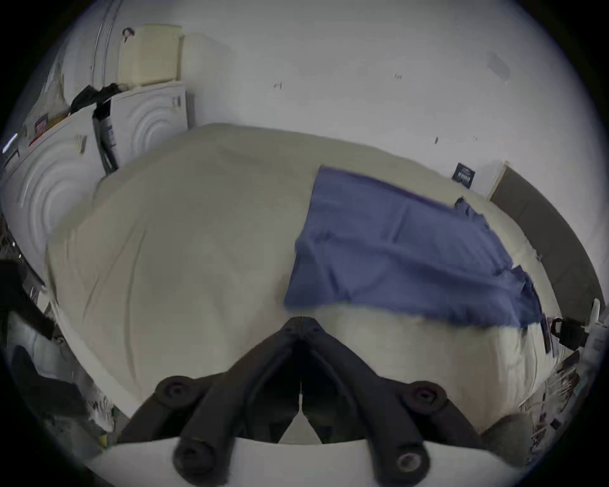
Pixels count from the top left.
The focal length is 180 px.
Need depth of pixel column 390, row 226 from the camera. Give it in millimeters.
approx. 307 millimeters
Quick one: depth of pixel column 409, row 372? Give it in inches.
approx. 5.7 inches
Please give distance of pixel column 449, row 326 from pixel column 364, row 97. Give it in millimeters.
approx. 1070 millimeters
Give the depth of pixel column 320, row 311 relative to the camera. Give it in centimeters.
approx. 19.3 centimeters
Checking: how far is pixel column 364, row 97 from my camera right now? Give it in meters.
approx. 0.728 meters
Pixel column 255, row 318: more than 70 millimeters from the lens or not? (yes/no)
yes
